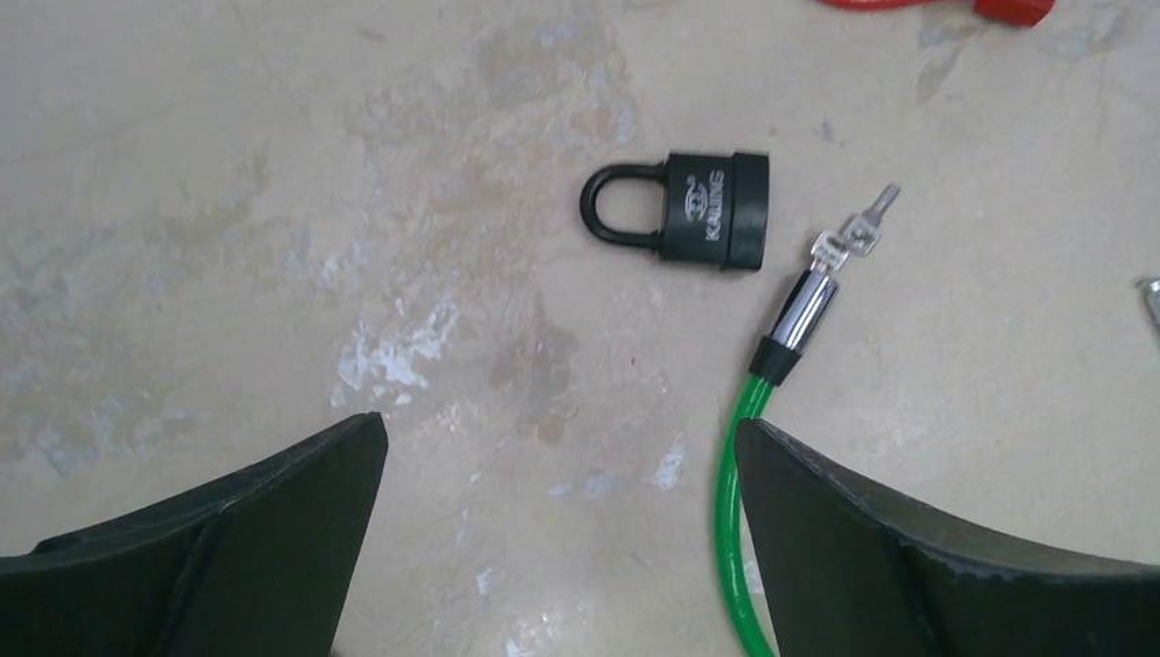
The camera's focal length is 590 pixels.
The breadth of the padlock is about 5.0 cm.
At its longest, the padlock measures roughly 8.7 cm.
